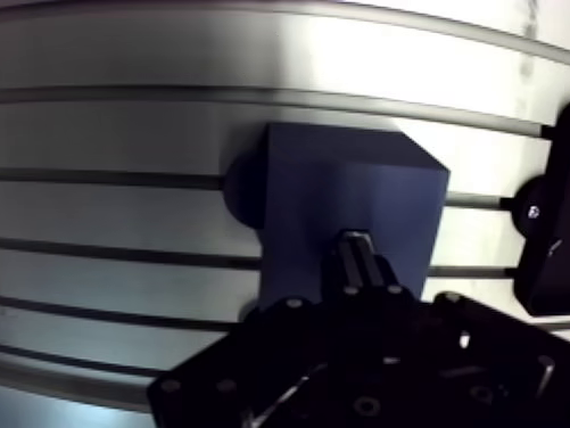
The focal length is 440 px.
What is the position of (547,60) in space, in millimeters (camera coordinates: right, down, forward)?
(158, -92, 216)

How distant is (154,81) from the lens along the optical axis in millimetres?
218

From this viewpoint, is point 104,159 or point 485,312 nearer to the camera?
point 485,312

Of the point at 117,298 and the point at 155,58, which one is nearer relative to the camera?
the point at 155,58

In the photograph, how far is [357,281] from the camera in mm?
145

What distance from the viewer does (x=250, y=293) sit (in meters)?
0.271

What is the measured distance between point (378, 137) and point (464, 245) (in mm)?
102

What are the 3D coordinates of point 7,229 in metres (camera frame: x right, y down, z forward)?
(-0.185, 0.010, 0.249)

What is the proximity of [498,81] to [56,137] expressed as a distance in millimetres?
258

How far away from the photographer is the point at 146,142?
23.1 cm

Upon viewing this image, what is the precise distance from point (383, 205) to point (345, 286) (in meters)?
0.045

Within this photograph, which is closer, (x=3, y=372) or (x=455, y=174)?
(x=455, y=174)

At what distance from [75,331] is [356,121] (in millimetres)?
239

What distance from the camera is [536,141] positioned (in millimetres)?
236

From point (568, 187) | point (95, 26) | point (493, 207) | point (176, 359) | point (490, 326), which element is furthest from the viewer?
point (176, 359)

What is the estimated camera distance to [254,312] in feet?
0.909

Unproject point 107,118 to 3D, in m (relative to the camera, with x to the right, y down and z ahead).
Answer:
(-0.098, -0.053, 0.225)

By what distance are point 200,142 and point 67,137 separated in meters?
0.080

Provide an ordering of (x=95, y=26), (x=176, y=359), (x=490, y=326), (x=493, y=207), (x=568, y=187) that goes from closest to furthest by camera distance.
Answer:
(x=490, y=326), (x=95, y=26), (x=568, y=187), (x=493, y=207), (x=176, y=359)

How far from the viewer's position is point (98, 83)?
0.712ft

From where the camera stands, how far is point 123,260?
261 mm

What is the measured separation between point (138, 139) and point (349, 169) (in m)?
0.126

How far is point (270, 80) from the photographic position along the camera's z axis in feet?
0.723
